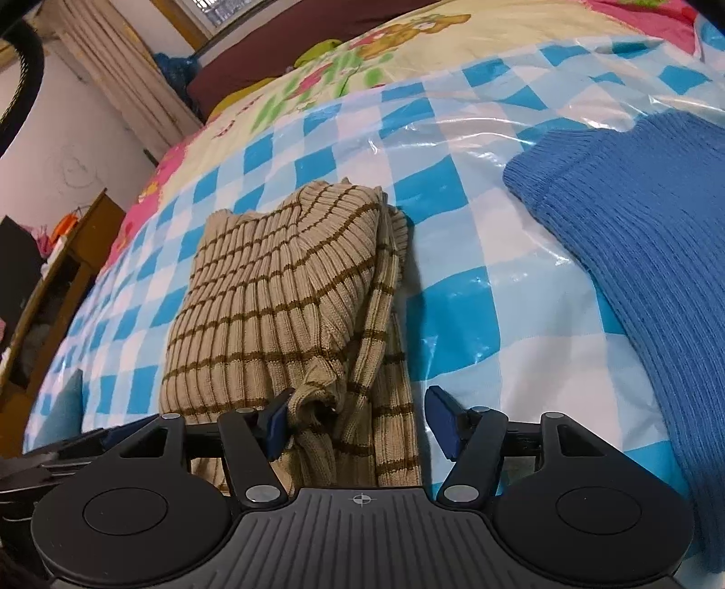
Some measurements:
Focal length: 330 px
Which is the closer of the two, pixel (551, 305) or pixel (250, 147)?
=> pixel (551, 305)
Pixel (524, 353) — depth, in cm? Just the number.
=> 13.9
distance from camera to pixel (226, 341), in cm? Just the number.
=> 17.9
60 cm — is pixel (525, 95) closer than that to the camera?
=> Yes
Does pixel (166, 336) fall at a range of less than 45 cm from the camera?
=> Yes
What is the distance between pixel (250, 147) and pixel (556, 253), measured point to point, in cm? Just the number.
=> 45.5
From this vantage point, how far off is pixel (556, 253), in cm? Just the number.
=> 15.5
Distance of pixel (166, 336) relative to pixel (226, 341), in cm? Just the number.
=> 21.0
